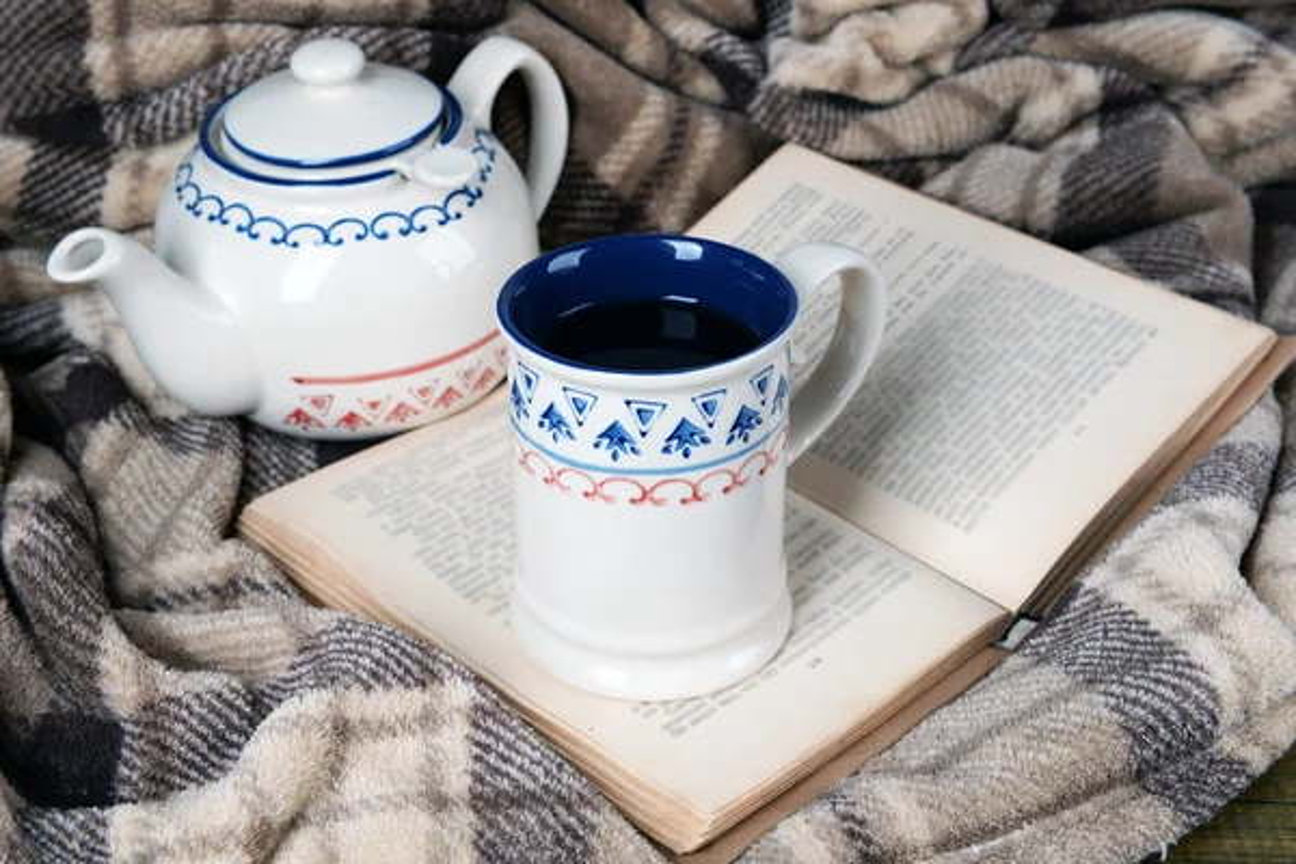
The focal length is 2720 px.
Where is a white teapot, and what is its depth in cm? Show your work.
Pixel: (338, 245)
Edges: (139, 353), (567, 111)
Size in pixels = √((567 − 139)² + (353 − 111)²) = 492 px
Real size ≈ 16.5 cm
Distance = focal length × real size ÷ size in pixels = 2720 × 16.5 ÷ 492 = 91.2 cm
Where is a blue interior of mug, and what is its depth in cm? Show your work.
Pixel: (644, 281)
Edges: (500, 292), (791, 284)
Size in pixels = √((791 − 500)² + (292 − 284)²) = 291 px
Real size ≈ 8.7 cm
Distance = focal length × real size ÷ size in pixels = 2720 × 8.7 ÷ 291 = 81.3 cm
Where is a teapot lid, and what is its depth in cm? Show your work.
Pixel: (331, 109)
Edges: (225, 119), (441, 98)
Size in pixels = √((441 − 225)² + (119 − 98)²) = 217 px
Real size ≈ 7.2 cm
Distance = focal length × real size ÷ size in pixels = 2720 × 7.2 ÷ 217 = 90.2 cm
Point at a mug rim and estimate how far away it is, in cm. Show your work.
Pixel: (642, 374)
Edges: (495, 305), (800, 309)
Size in pixels = √((800 − 495)² + (309 − 305)²) = 305 px
Real size ≈ 8.9 cm
Distance = focal length × real size ÷ size in pixels = 2720 × 8.9 ÷ 305 = 79.4 cm
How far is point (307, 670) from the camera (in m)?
0.83
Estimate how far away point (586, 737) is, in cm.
81.7
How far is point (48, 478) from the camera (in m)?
0.89
